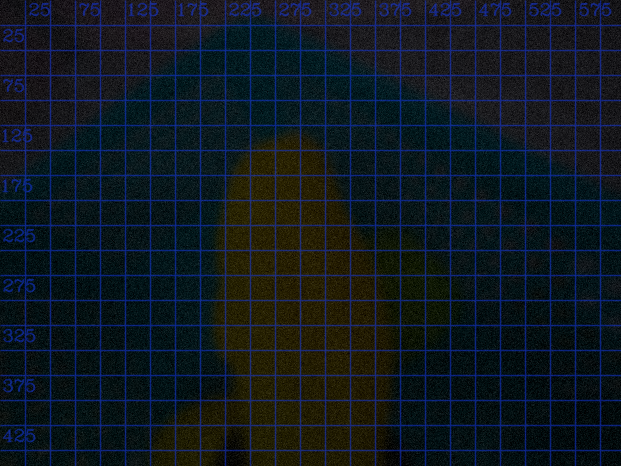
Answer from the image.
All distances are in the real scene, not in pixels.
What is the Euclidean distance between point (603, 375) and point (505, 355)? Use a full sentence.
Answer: A string stretched from point (603, 375) to point (505, 355) would measure 47 mm.
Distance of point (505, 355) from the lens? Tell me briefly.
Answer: The range from the camera to point (505, 355) is 161 mm.
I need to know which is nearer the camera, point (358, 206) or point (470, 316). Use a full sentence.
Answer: In this photo, of point (358, 206) and point (470, 316), the one closer to the camera is point (470, 316).
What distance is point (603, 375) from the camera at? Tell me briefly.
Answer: The camera sees point (603, 375) at a depth of 116 mm.
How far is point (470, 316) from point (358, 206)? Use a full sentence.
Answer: Taking depth into account, point (470, 316) and point (358, 206) are 102 mm apart.
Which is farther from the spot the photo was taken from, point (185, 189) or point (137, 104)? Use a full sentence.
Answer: Given point (185, 189) and point (137, 104), the farther one from the lens is point (185, 189).
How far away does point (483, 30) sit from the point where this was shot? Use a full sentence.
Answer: Seen from the camera, point (483, 30) lies at a depth of 283 mm.
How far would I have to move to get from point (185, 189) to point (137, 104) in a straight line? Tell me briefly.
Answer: The Euclidean distance from point (185, 189) to point (137, 104) measures 76 mm.
